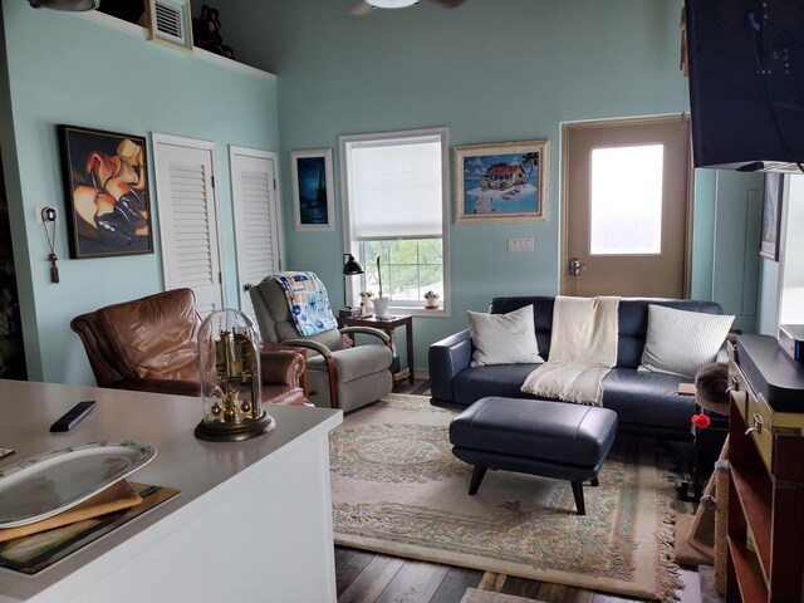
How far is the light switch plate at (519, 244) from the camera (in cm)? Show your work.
Opposite edges: (507, 245), (534, 244)
True size across the line of sight ≈ 21.9 cm
Size in pixels = √((534 - 507)² + (245 - 244)²) = 27 px
Focal length ≈ 620 px
Depth = focal length × true size / size in pixels = 620 × 21.9 / 27 = 502.9 cm
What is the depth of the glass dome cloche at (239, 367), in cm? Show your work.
Opposite edges: (234, 309), (234, 441)
True size across the line of sight ≈ 30.5 cm
Size in pixels = 441 - 309 = 132 px
Depth = focal length × true size / size in pixels = 620 × 30.5 / 132 = 143.3 cm
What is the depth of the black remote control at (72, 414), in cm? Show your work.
Opposite edges: (54, 433), (93, 400)
True size across the line of sight ≈ 12.6 cm
Size in pixels = √((93 - 54)² + (433 - 400)²) = 51 px
Depth = focal length × true size / size in pixels = 620 × 12.6 / 51 = 153.2 cm
